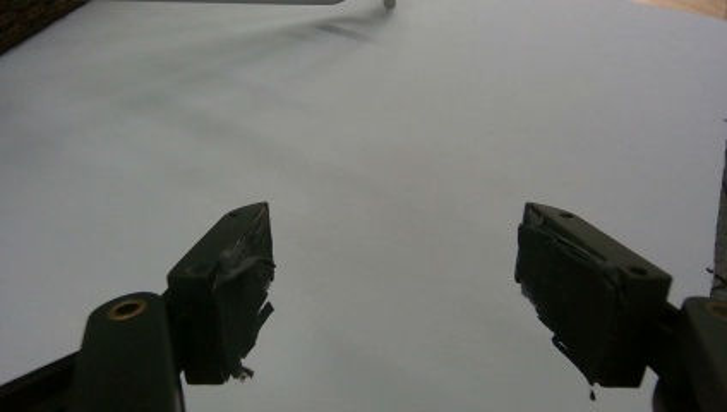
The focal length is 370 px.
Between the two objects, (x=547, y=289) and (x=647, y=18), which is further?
(x=647, y=18)

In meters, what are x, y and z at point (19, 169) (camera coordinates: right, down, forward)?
(-0.237, -0.025, 0.256)

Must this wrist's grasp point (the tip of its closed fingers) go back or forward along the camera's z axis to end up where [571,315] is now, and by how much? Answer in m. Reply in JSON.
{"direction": "back", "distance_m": 0.036}

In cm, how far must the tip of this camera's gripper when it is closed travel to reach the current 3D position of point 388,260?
10.3

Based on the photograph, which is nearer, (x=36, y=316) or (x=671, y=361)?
(x=671, y=361)

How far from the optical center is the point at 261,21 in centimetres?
34.0

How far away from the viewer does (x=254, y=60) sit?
0.310 m

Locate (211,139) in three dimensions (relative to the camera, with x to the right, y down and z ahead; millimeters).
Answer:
(-107, -47, 264)

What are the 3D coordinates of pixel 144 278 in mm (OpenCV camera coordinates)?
(-124, 42, 210)

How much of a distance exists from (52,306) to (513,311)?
250 millimetres

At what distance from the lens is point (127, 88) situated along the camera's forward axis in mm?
297

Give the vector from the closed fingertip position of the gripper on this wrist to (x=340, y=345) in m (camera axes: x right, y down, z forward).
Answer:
(-0.020, 0.064, 0.075)

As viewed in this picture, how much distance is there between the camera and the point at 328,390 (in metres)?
0.177

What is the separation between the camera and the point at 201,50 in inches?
12.59

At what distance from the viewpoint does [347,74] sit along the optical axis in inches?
11.70

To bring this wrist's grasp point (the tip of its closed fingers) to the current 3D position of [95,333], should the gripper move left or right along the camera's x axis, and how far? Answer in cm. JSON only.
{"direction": "left", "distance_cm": 5.2}

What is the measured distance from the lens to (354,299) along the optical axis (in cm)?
20.0

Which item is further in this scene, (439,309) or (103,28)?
(103,28)

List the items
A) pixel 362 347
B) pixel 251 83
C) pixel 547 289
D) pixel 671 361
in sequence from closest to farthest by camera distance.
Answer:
1. pixel 671 361
2. pixel 547 289
3. pixel 362 347
4. pixel 251 83

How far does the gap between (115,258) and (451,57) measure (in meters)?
0.280

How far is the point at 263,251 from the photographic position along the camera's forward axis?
9.2 centimetres

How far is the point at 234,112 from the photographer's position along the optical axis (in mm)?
278

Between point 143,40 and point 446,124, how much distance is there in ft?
0.914

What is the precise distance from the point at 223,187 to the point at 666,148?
297 millimetres

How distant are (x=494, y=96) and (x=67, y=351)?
309 millimetres

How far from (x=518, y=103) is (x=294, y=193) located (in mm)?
177

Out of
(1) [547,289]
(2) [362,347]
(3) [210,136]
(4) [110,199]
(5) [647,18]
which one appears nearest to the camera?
(1) [547,289]
